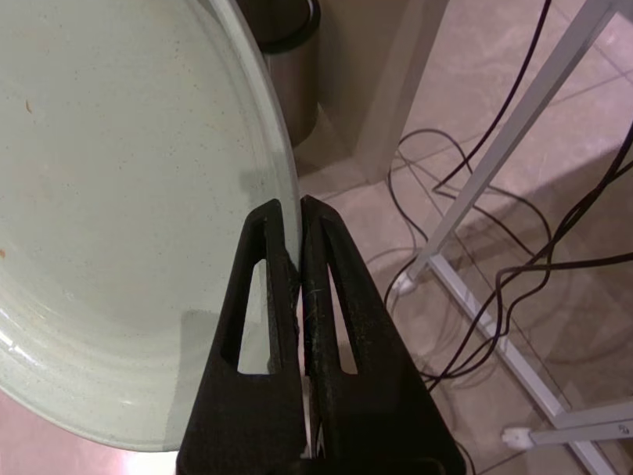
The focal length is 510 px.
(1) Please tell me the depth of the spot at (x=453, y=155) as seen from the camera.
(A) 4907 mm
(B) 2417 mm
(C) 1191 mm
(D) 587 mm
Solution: (C) 1191 mm
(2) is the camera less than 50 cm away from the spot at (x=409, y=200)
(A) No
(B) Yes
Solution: (A) No
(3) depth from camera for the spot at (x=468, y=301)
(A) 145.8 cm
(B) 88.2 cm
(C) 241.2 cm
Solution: (B) 88.2 cm
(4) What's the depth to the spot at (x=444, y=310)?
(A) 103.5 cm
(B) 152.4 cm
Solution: (A) 103.5 cm
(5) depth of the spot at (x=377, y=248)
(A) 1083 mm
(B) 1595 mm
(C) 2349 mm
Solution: (A) 1083 mm
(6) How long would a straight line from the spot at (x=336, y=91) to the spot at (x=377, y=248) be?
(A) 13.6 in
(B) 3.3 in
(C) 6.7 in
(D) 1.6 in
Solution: (A) 13.6 in
